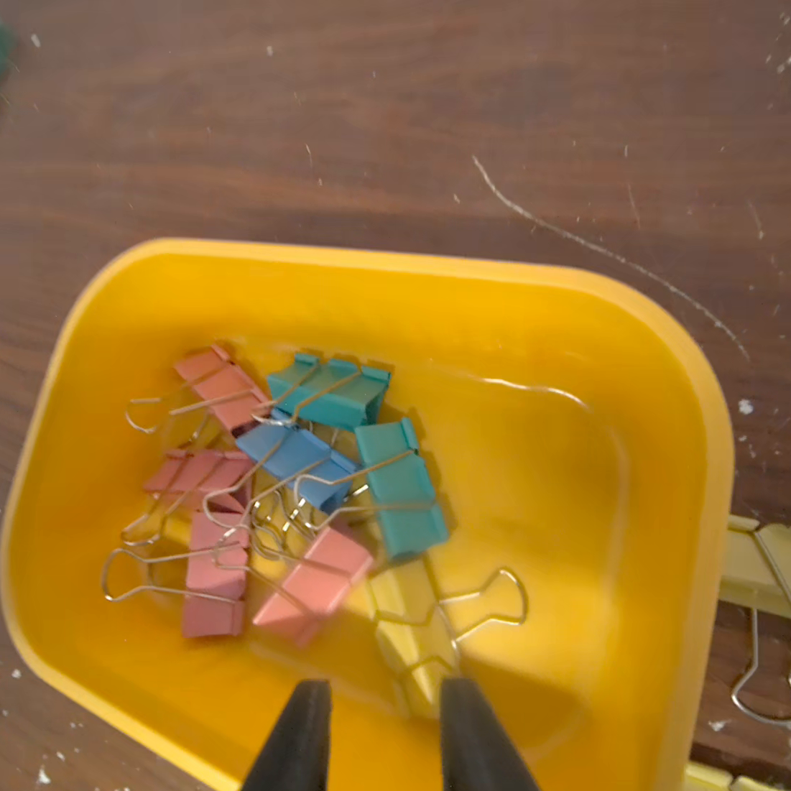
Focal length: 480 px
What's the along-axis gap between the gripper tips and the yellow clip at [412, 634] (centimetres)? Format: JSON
{"value_cm": 7.8}
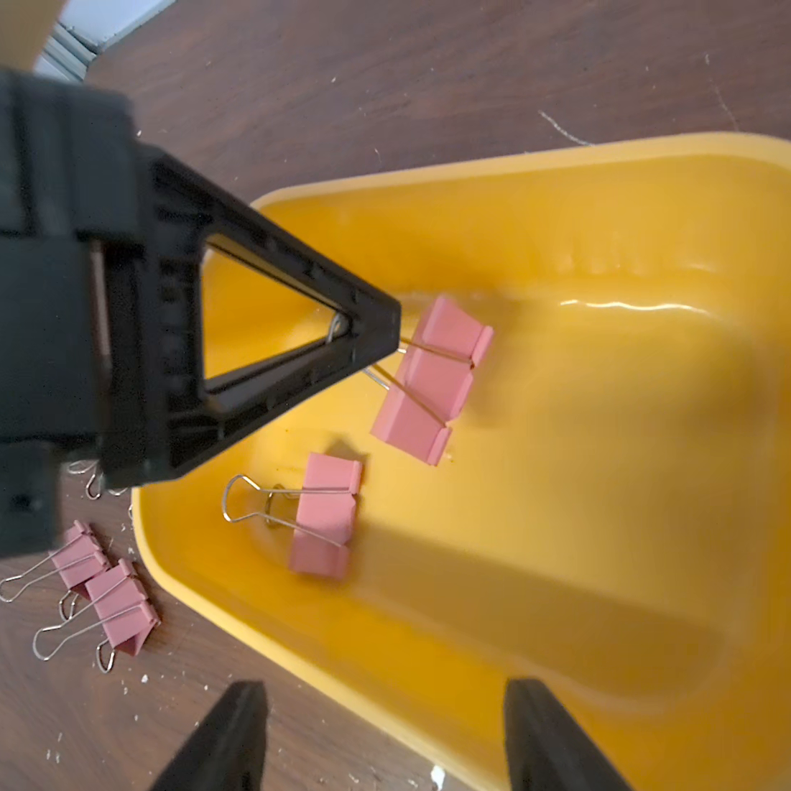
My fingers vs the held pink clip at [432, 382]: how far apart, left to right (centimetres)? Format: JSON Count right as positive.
{"right_cm": 2.5}
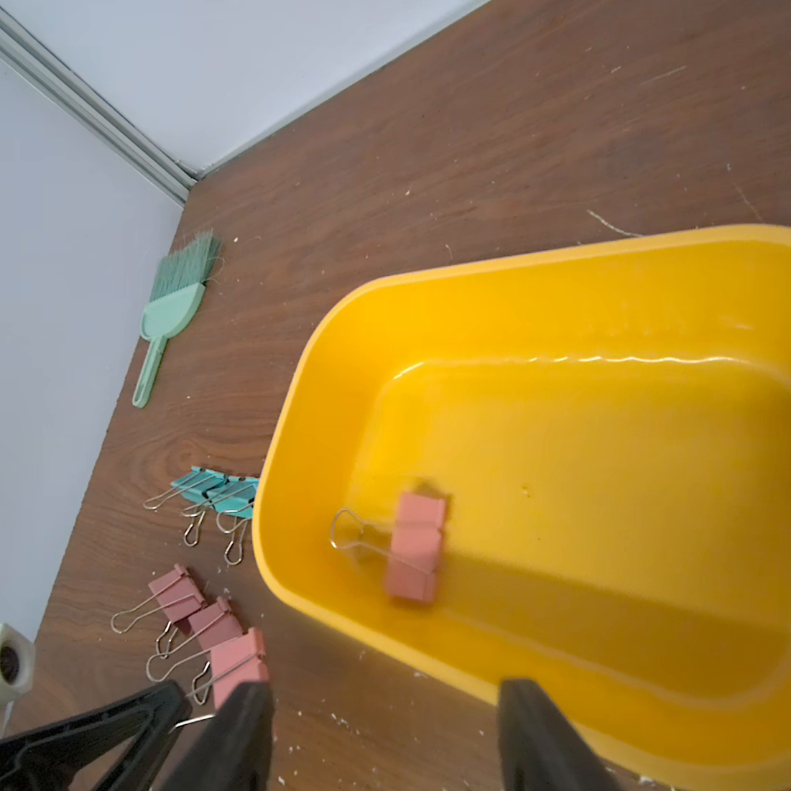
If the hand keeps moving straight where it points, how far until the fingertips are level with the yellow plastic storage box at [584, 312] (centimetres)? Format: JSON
{"value_cm": 15.9}
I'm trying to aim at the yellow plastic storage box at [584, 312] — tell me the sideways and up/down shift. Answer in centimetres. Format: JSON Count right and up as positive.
{"right_cm": 10.0, "up_cm": 3.6}
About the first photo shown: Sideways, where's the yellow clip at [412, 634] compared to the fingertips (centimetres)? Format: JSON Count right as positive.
{"right_cm": 2.0}
